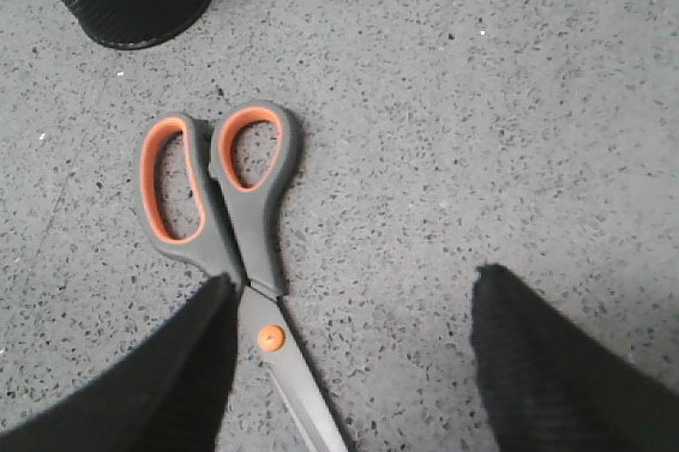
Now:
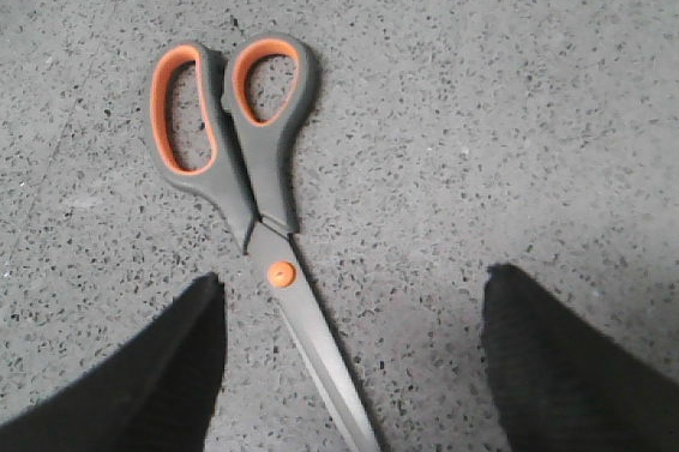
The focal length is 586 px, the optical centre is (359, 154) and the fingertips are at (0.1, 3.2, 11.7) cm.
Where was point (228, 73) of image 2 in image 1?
[214, 141]
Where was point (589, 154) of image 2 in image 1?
[563, 203]
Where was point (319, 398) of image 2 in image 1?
out of view
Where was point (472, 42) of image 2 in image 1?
[445, 101]
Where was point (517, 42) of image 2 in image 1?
[488, 99]
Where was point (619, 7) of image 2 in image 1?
[582, 62]
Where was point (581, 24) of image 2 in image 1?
[547, 79]
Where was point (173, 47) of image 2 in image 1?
[161, 118]
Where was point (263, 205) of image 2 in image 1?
[251, 269]
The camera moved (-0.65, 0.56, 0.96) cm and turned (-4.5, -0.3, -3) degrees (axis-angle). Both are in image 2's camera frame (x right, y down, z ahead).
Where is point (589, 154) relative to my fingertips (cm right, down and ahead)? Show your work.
In image 1: (563, 203)
Lens distortion: small
Without the rotation = (563, 203) rotated by (4.5, 0.3, 3) degrees = (564, 168)
Parallax in x = 564 - 589 = -25 px
Pixels from centre = 564 - 359 = 205 px
Depth = (focal length * move right - pixels from centre * move ahead) / parallax = (586 * (-0.65) - 205 * 0.96) / (-25) = (-380.9 - 196.8) / (-25) = -577.7 / (-25) = 23.1 cm
Right of the camera = (x - centre x) * depth / focal length = (589 - 359) * 23.1 / 586 = 9.1 cm
Down from the camera = (y - centre y) * depth / focal length = (154 - 154) * 23.1 / 586 = 0.0 cm
Offset = (right, down, depth) - fingertips = (9.1, 0.0, 23.1) - (0.1, 3.2, 11.7) = (9.0, -3.2, 11.4) cm
Between the fingers? no
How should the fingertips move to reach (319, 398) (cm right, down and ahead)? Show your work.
In image 1: out of view, so can't triangulate
Estimated depth ≈ 20.7 cm
Right of the camera = (x - centre x) * depth / focal length = (319 - 359) * 20.7 / 586 = -1.4 cm
Down from the camera = (y - centre y) * depth / focal length = (398 - 154) * 20.7 / 586 = 8.6 cm
Offset = (right, down, depth) - fingertips = (-1.4, 8.6, 20.7) - (0.1, 3.2, 11.7) = (-1.5, 5.4, 9.0) cm
Between the fingers? no
